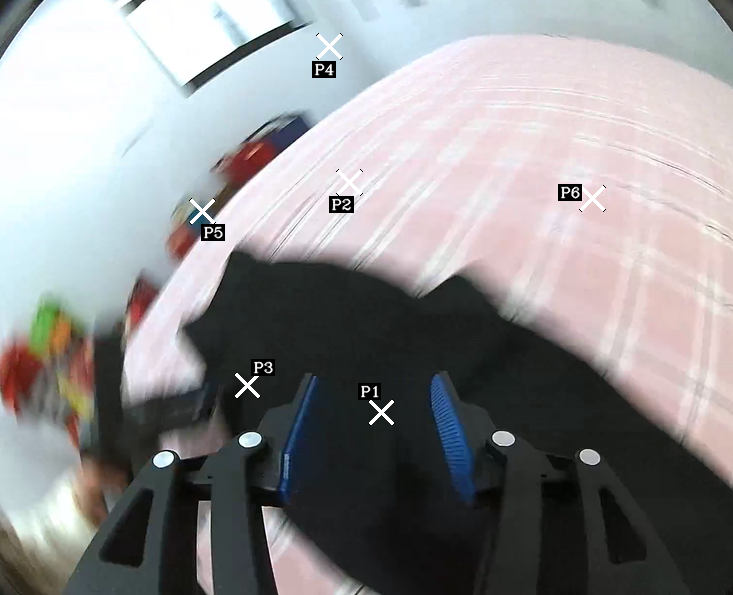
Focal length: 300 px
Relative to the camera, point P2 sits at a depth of four hundred thirty-two millimetres.
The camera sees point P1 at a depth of two hundred two millimetres.
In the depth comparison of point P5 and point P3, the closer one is point P3.
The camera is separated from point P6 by two hundred thirty-four millimetres.
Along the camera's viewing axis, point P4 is one thousand eight hundred twenty-five millimetres out.
